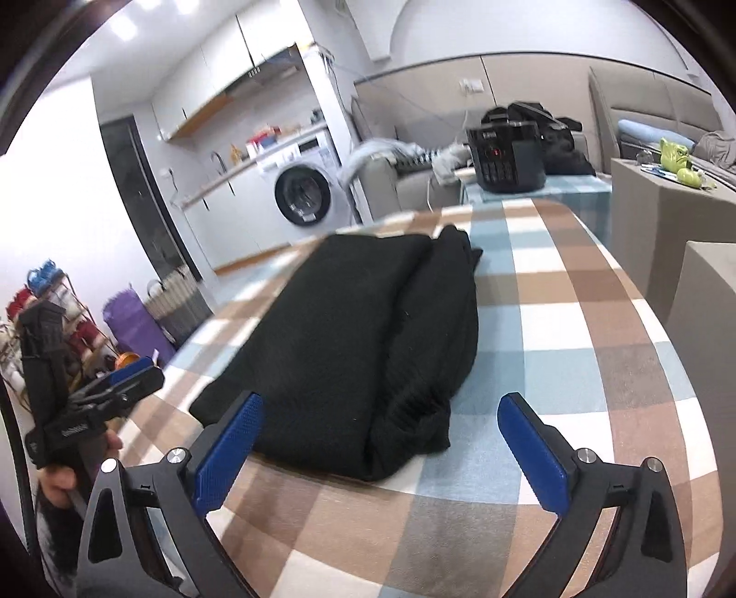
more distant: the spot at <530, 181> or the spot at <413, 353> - the spot at <530, 181>
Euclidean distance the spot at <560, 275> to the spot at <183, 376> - 54 cm
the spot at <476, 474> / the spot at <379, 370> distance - 11 cm
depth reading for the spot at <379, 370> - 22 cm
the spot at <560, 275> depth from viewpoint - 28 cm
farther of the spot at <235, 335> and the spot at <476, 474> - the spot at <235, 335>
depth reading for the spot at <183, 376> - 36 cm
